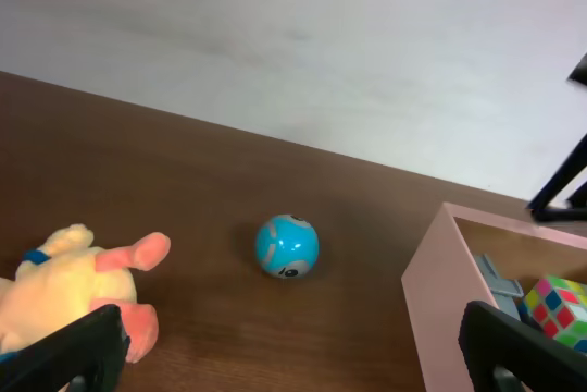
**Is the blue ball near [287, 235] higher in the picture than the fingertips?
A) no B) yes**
B

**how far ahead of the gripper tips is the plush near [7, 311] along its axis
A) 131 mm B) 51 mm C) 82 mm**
C

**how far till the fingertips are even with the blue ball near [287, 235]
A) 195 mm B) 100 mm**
A

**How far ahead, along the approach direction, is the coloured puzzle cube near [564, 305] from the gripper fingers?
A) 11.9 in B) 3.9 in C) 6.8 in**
C

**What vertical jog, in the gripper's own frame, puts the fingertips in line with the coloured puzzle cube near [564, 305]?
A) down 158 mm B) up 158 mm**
A

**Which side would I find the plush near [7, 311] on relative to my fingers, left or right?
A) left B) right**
A

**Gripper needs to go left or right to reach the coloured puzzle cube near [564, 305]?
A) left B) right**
B

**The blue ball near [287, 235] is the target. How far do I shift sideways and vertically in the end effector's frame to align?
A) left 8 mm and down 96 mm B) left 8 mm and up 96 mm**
A

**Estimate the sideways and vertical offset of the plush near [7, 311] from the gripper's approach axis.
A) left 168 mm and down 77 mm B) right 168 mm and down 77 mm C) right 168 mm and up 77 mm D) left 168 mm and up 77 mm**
A

